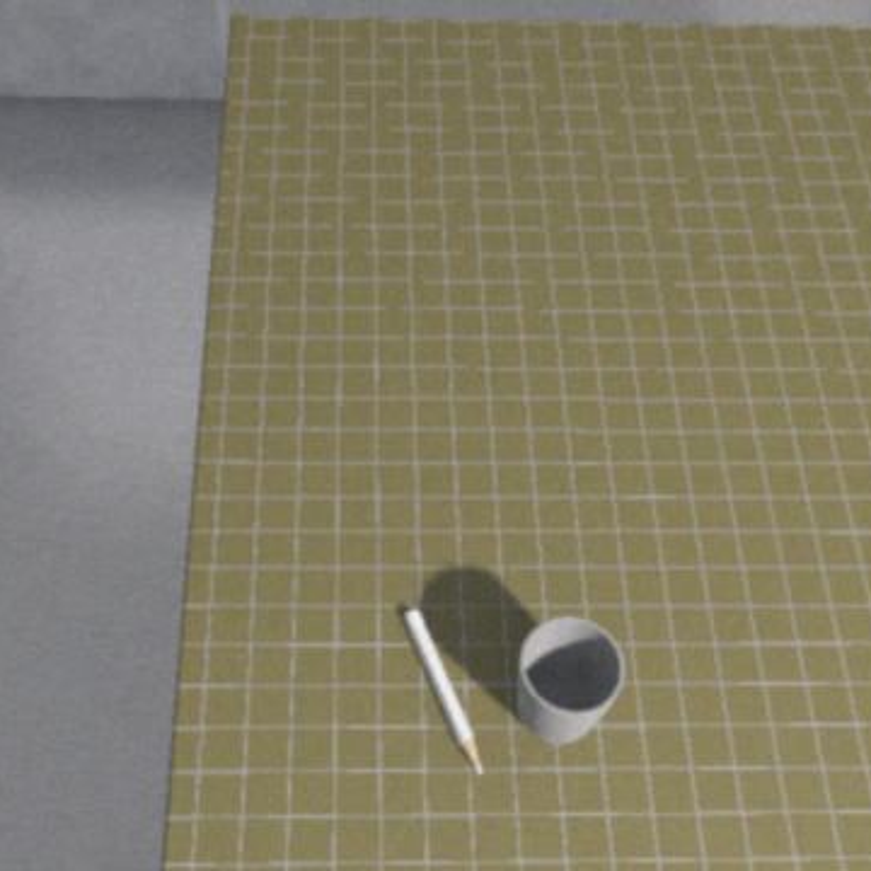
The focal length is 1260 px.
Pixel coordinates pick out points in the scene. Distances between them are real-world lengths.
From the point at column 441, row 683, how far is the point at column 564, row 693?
6.5 cm
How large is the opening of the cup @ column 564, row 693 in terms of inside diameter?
4.7 cm
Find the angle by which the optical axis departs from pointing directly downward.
33 degrees
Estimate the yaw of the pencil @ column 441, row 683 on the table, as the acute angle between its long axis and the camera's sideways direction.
67 degrees
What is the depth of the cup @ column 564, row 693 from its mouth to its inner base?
5.3 cm
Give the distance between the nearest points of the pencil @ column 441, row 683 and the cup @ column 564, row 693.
2.7 cm
